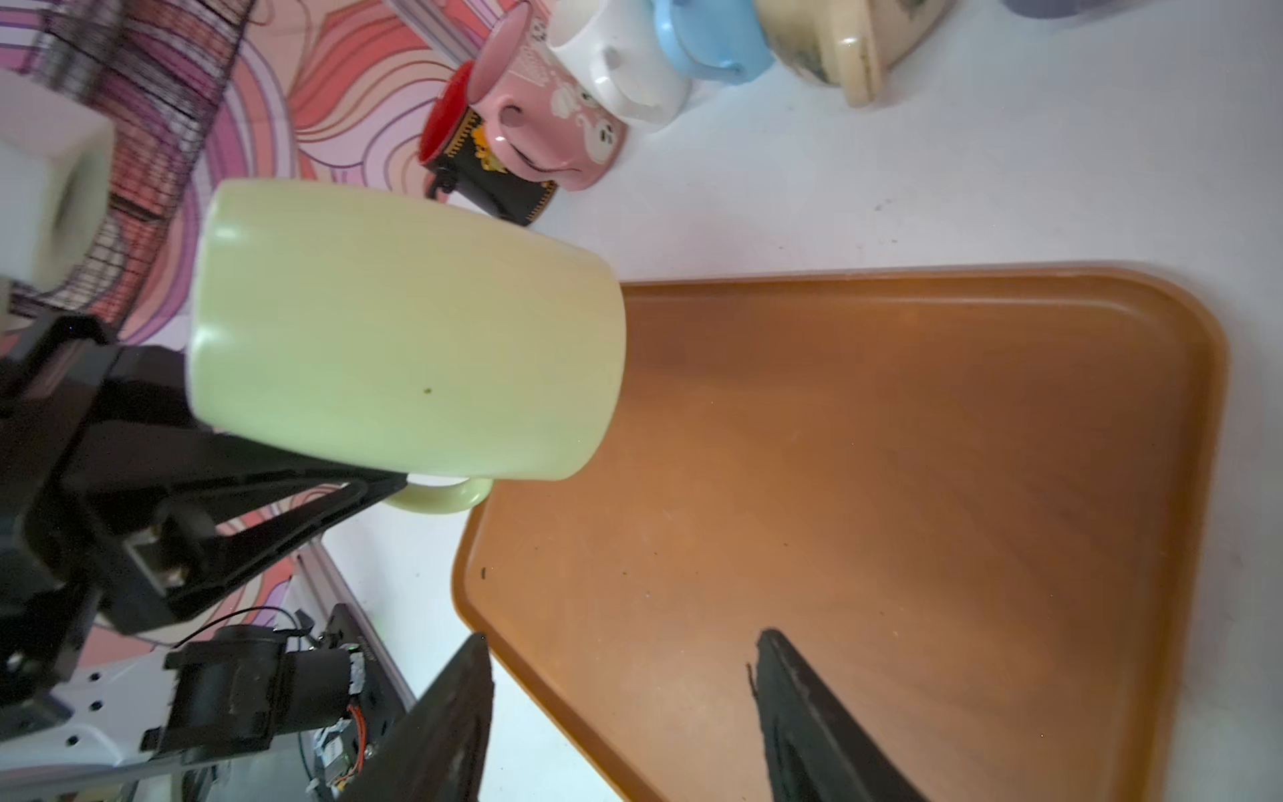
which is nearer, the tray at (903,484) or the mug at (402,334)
the mug

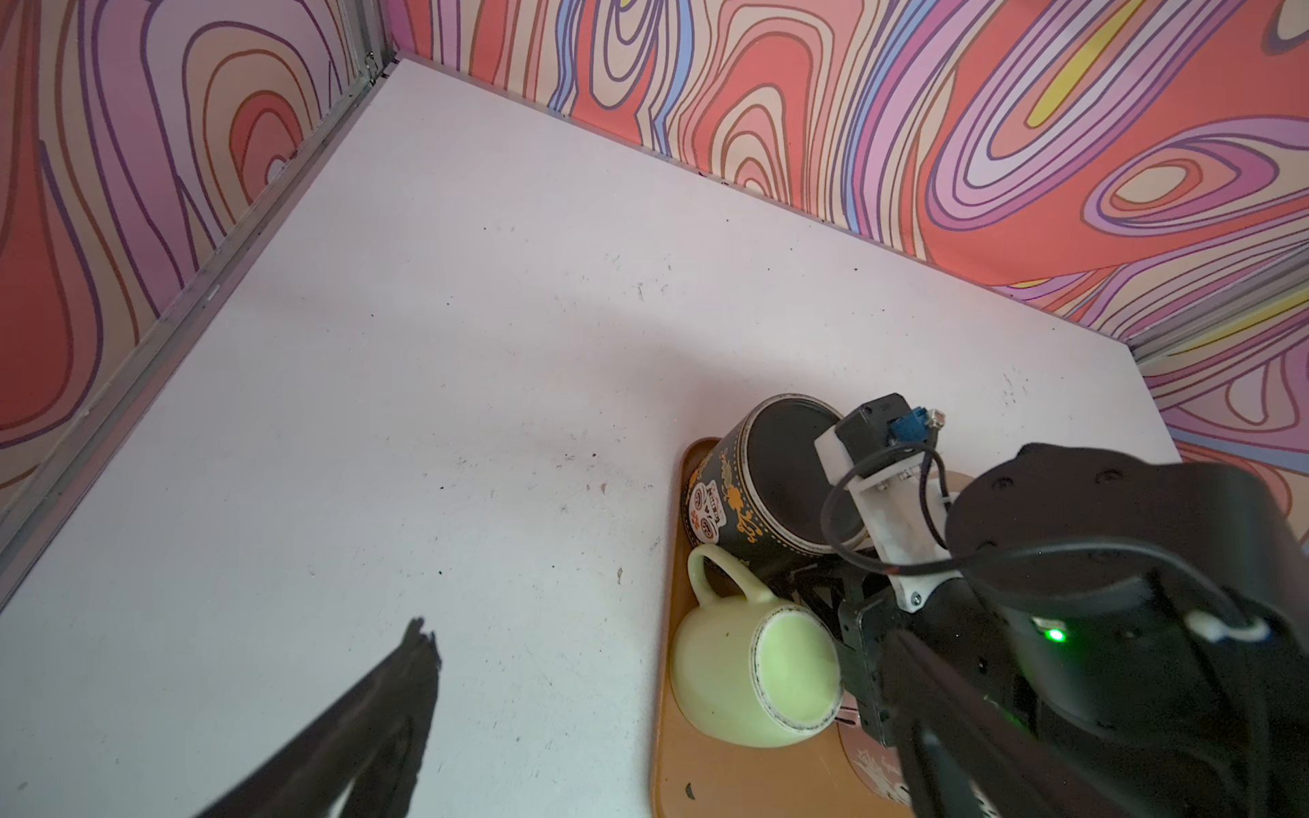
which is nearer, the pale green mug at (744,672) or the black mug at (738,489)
the pale green mug

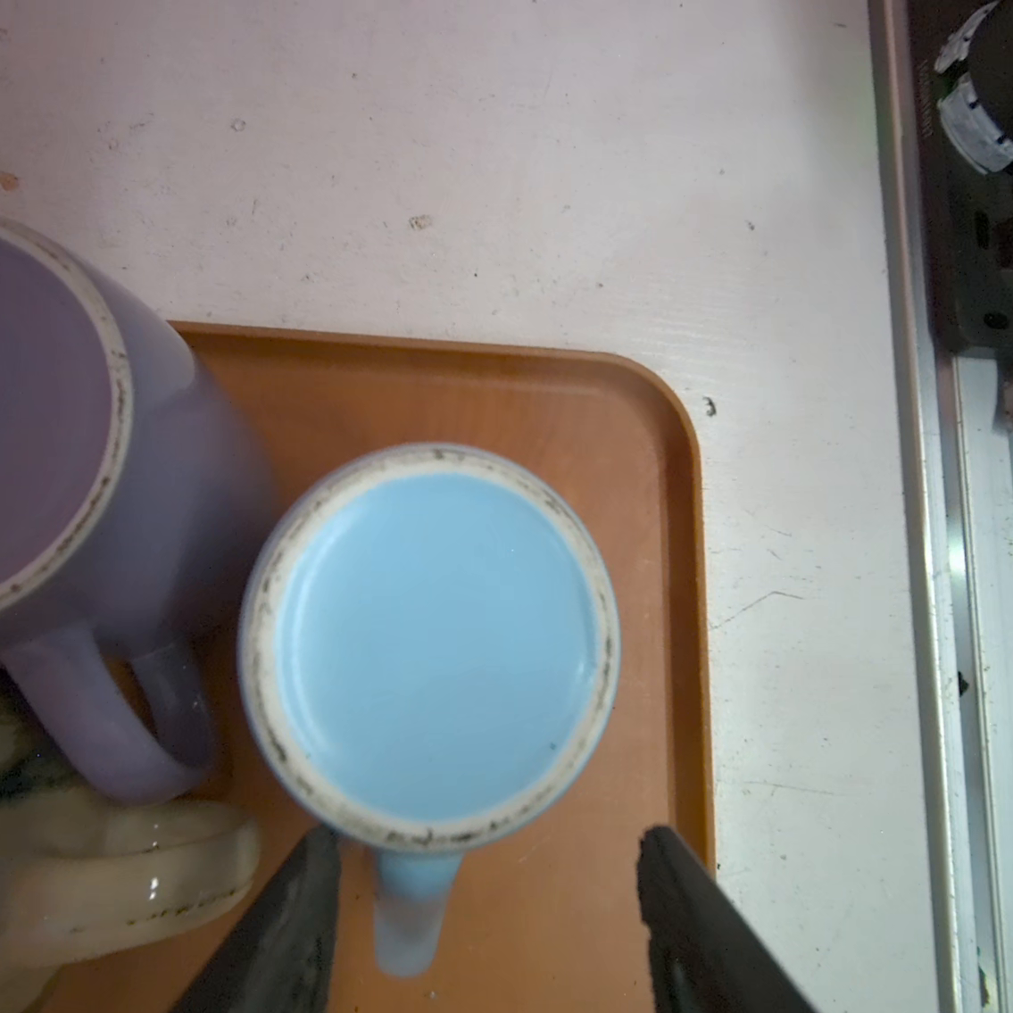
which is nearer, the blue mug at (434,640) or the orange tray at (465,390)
the blue mug

